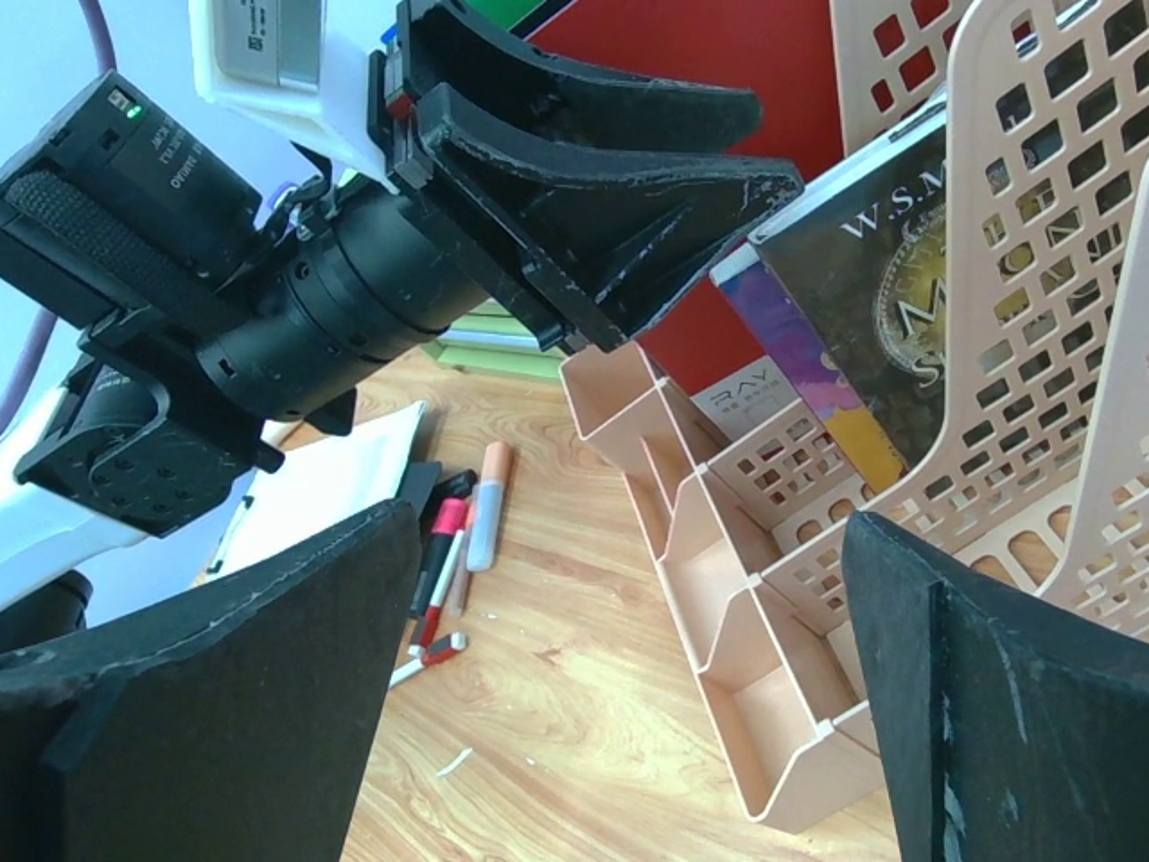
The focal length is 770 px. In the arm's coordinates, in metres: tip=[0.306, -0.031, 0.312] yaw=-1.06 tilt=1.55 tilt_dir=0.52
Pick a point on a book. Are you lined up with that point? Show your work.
Book: pixel (742, 277)
Where the gripper would land if it went straight down: (980, 815)
Error right in the picture ≈ -0.009 m
Error up in the picture ≈ 0.170 m
Picture right, in the arm's axes = (cos(yaw), sin(yaw)) = (cos(-1.06), sin(-1.06)) = (0.489, -0.872)
Picture up, in the arm's axes = (-sin(yaw), cos(yaw)) = (0.872, 0.489)
Move = error right × picture right + error up × picture up = -0.009 × (0.489, -0.872) + 0.170 × (0.872, 0.489) = (0.144, 0.091) m
Goal = tip + move = (0.306, -0.031) + (0.144, 0.091) = (0.450, 0.060) m
Distance to move = √(0.144² + 0.091²) = 0.170 m
Lined up (within 0.02 m)? 0.170 ≥ 0.02, so no
